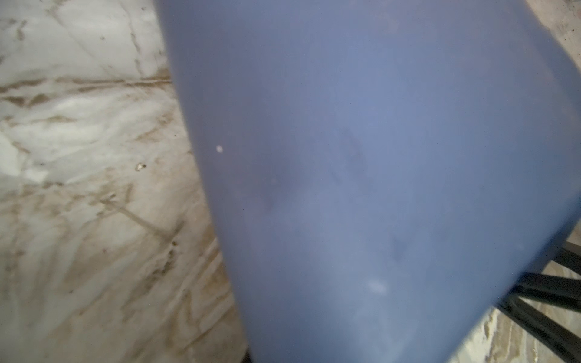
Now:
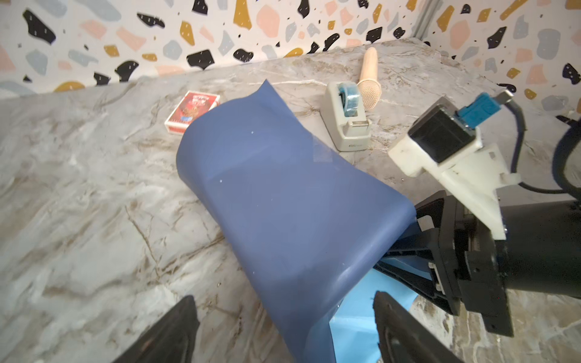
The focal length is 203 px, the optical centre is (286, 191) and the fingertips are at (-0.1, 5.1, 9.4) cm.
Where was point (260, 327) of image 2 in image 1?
[212, 271]
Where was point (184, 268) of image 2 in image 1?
[62, 106]
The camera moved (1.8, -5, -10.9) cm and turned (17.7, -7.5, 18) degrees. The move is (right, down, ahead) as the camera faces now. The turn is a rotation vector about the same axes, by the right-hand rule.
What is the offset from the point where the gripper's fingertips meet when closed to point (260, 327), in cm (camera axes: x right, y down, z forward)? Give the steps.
Same point in image 1: (212, 271)
Lens distortion: small, but non-square pixels can throw off triangulation
Depth ≈ 19.1 cm
Right of the camera ≈ -2.5 cm
Down from the camera ≈ 11.9 cm
From the fingertips = (right, down, depth) - fingertips = (-2.5, 11.9, 19.1) - (-0.1, 5.1, 9.4) = (-2.4, 6.8, 9.7) cm
Between the fingers? no
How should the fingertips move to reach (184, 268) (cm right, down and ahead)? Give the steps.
Same point in image 1: (62, 106)
Lens distortion: small
With the camera's turn undone = (62, 106) rotated by (-17.7, 7.5, -18) degrees = (114, 236)
Disparity in x = 114 - 184 = -70 px
Pixels from centre = 114 - 286 = -172 px
Depth = (focal length * move right - pixels from centre * move ahead) / disparity = (203 * 1.8 - (-172) * (-10.9)) / (-70) = (365.4 - 1874.8) / (-70) = -1509.4 / (-70) = 21.6 cm
Right of the camera ≈ -10.9 cm
Down from the camera ≈ 7.6 cm
From the fingertips = (right, down, depth) - fingertips = (-10.9, 7.6, 21.6) - (-0.1, 5.1, 9.4) = (-10.8, 2.5, 12.2) cm
Between the fingers? no
